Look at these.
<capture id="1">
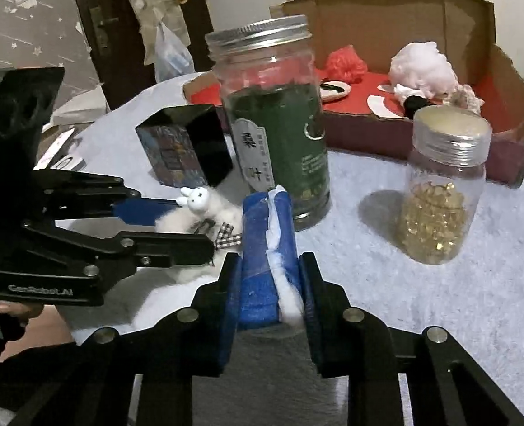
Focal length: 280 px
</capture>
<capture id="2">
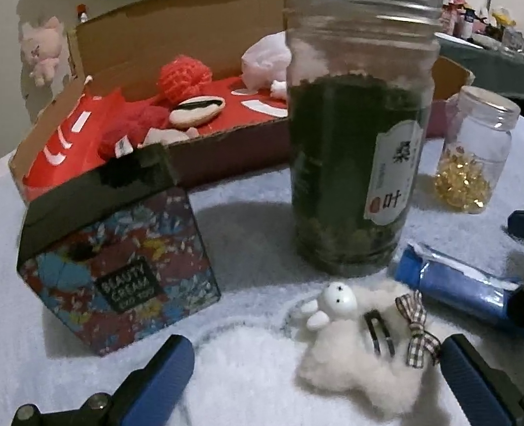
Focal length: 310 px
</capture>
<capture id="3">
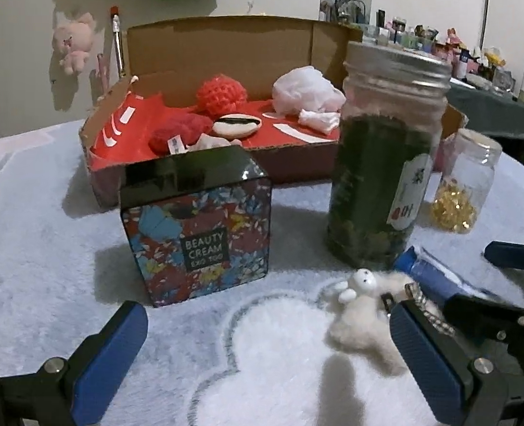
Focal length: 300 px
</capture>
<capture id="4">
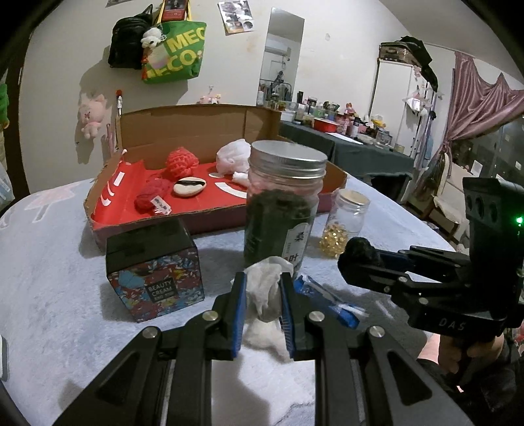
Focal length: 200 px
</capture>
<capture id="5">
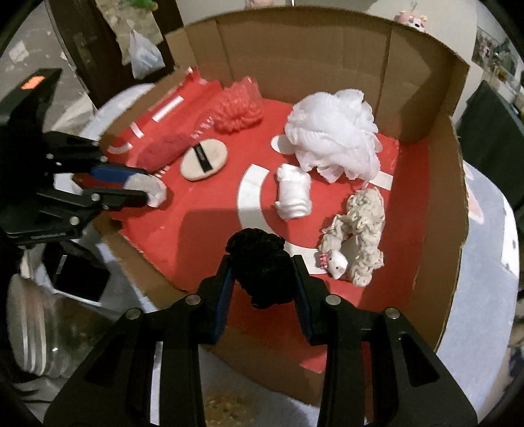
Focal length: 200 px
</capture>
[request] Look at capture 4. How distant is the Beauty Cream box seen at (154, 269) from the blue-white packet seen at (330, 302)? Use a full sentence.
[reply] The blue-white packet seen at (330, 302) and the Beauty Cream box seen at (154, 269) are 0.146 metres apart.
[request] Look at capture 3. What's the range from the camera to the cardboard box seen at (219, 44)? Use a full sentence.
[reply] The picture puts the cardboard box seen at (219, 44) at a depth of 0.381 metres.
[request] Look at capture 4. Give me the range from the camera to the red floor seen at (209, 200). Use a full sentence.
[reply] The red floor seen at (209, 200) is at a depth of 0.297 metres.
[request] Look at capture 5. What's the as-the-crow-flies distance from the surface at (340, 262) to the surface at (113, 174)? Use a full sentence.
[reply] Measured point to point, the surface at (340, 262) and the surface at (113, 174) are 0.205 metres apart.
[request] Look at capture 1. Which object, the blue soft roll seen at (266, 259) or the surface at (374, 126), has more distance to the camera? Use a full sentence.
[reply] Given the blue soft roll seen at (266, 259) and the surface at (374, 126), the farther one from the lens is the surface at (374, 126).
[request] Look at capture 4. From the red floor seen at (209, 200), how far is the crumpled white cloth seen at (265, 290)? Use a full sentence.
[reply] The 3D distance between the red floor seen at (209, 200) and the crumpled white cloth seen at (265, 290) comes to 0.215 metres.
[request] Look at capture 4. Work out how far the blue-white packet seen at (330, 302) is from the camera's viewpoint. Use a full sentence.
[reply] The camera depth at the blue-white packet seen at (330, 302) is 0.164 metres.
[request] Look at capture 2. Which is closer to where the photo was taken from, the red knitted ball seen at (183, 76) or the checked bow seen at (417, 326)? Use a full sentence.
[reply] Weighing the red knitted ball seen at (183, 76) against the checked bow seen at (417, 326) for camera distance, the nearer is the checked bow.
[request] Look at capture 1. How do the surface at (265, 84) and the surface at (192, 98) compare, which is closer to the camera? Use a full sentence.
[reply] Of the surface at (265, 84) and the surface at (192, 98), the lower depth value goes to the surface at (265, 84).
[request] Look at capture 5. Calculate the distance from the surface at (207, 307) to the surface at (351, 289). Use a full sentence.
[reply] Between the surface at (207, 307) and the surface at (351, 289), the distance is 0.107 metres.
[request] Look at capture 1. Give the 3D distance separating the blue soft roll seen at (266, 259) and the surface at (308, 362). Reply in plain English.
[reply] Straight-line distance, the blue soft roll seen at (266, 259) to the surface at (308, 362): 0.053 metres.
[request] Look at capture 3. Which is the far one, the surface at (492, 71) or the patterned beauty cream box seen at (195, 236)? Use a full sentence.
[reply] For the surface at (492, 71) versus the patterned beauty cream box seen at (195, 236), the deeper object is the surface at (492, 71).
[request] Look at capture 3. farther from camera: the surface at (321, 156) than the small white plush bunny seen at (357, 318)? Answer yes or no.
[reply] Yes.
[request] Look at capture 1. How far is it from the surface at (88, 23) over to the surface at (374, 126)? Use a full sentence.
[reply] The surface at (88, 23) and the surface at (374, 126) are 1.309 metres apart.
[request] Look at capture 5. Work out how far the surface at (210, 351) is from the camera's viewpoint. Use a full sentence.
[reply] By my estimate, the surface at (210, 351) is 0.088 metres from the camera.
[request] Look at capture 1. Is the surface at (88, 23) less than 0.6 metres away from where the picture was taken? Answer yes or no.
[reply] No.
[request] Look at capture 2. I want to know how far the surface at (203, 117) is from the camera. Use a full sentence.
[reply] The surface at (203, 117) appears at a camera distance of 0.263 metres.
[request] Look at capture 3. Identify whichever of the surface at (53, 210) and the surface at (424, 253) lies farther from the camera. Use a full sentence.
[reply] Of the surface at (53, 210) and the surface at (424, 253), the one sitting further away is the surface at (53, 210).
